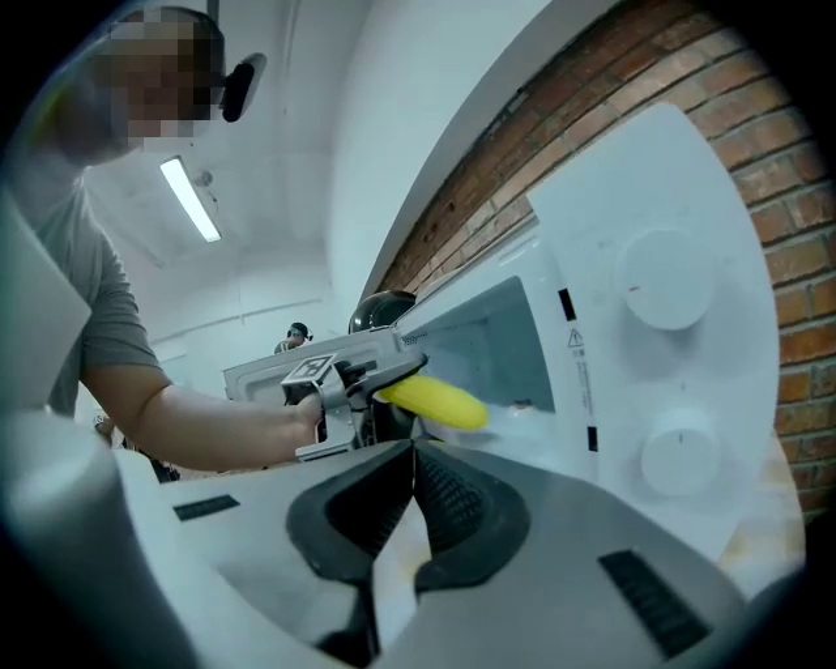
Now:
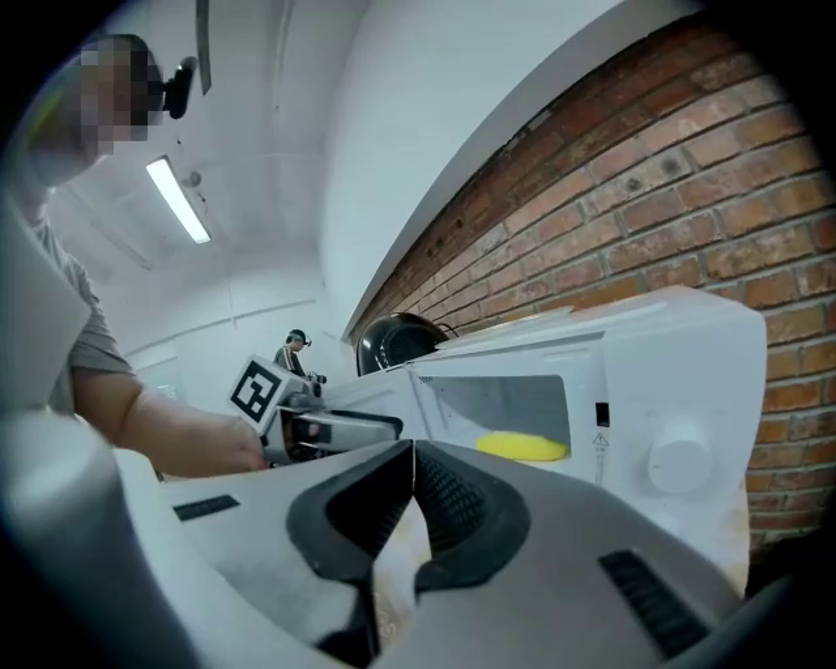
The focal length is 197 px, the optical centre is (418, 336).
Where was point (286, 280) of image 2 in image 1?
[294, 279]
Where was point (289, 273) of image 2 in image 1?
[297, 273]
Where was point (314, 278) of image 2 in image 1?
[320, 278]
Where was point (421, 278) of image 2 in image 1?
[418, 265]
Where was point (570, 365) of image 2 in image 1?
[524, 260]
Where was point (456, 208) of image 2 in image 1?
[448, 192]
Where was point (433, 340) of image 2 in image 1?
hidden
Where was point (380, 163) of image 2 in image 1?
[379, 157]
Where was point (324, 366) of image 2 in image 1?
hidden
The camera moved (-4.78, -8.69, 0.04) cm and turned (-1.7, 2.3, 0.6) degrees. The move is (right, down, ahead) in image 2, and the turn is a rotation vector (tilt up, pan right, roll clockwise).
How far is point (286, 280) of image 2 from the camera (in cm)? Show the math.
Same point in image 1: (294, 279)
Lens distortion: too large to triangulate
Depth ≈ 251.4 cm
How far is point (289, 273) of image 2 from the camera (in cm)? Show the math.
Same point in image 1: (297, 273)
Lens distortion: too large to triangulate
Depth ≈ 253.3 cm
